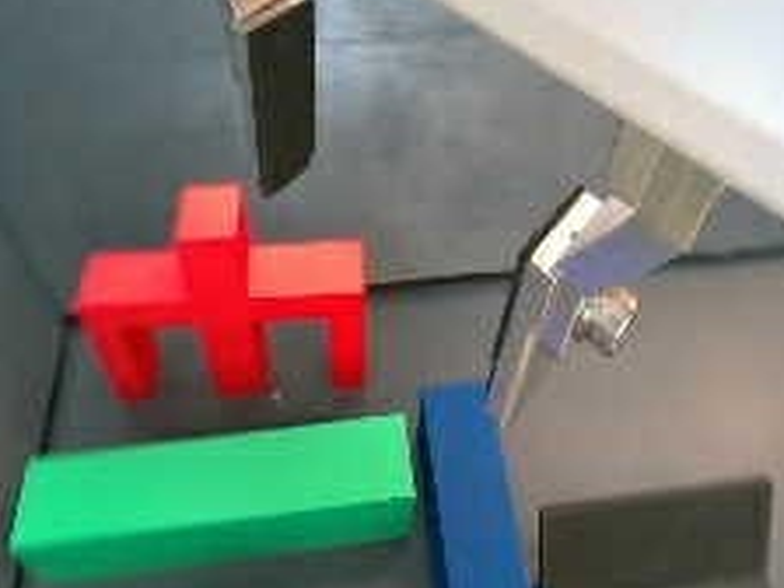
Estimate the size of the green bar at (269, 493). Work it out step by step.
Real size ≈ 19.8 cm
Edges: (15, 523), (411, 477)
Apparent size = √((411 - 15)² + (523 - 477)²) = 399 px
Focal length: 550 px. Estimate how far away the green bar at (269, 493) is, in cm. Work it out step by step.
Distance = focal length · real size / apparent size = 550 · 19.8 / 399 = 27.3 cm
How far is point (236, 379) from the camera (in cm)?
33.7
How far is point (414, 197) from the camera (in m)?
0.37
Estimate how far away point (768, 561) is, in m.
0.29
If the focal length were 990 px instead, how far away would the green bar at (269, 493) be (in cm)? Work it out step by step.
Distance = focal length · real size / apparent size = 990 · 19.8 / 399 = 49.1 cm
